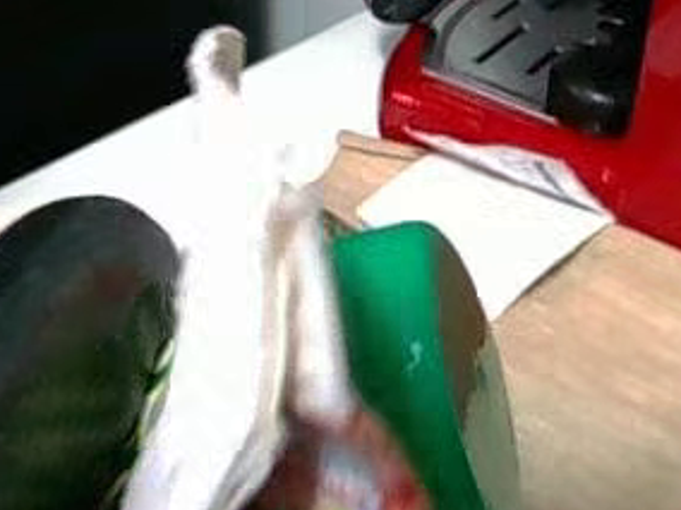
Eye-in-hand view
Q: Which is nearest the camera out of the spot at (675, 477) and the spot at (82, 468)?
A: spot at (82, 468)
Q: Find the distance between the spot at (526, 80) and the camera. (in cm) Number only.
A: 40
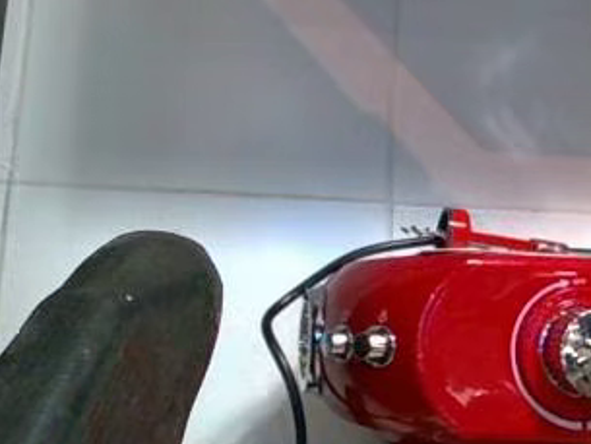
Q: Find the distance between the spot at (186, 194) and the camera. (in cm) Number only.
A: 63
